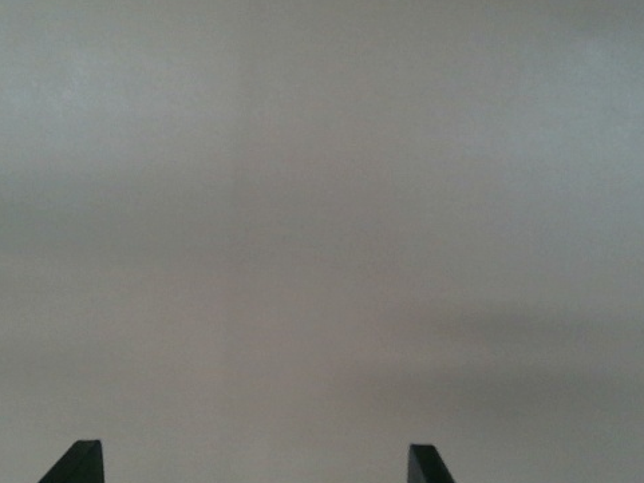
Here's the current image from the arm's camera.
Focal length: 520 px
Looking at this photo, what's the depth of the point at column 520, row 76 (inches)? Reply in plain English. From the lens, the point at column 520, row 76 is about 21.9 inches away.
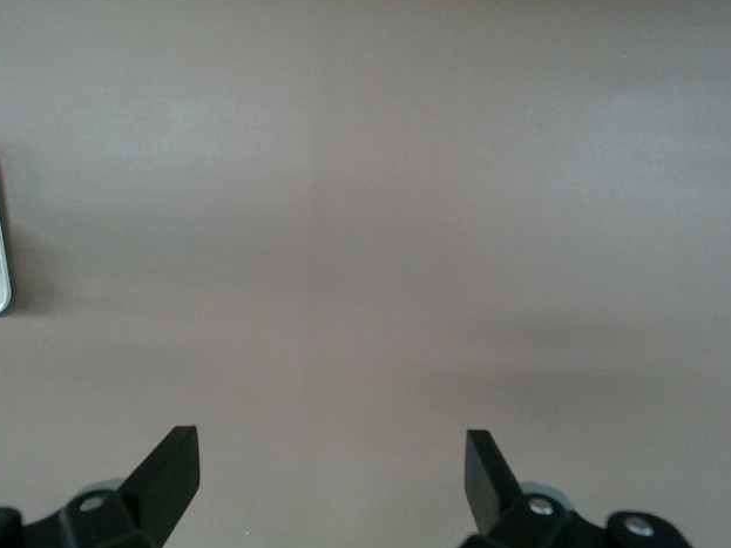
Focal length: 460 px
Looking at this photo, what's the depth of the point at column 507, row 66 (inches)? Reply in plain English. From the lens, the point at column 507, row 66 is about 20.9 inches away.
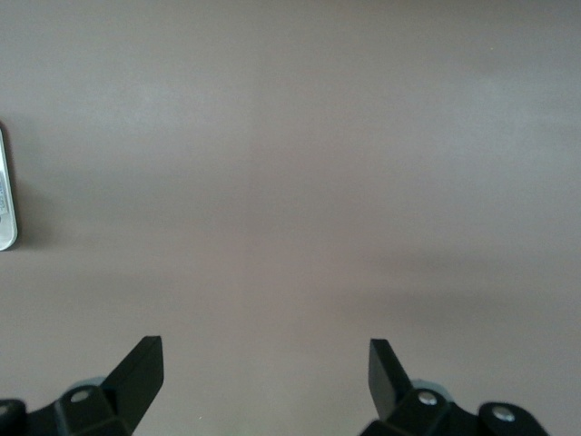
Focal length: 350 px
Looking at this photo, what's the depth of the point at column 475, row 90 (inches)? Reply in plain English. From the lens, the point at column 475, row 90 is about 21.2 inches away.
